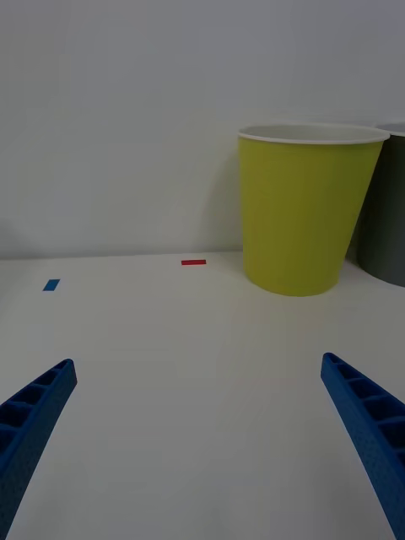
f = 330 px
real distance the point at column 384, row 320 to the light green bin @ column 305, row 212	0.184 m.
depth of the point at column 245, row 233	0.512 m.
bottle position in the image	Not in view.
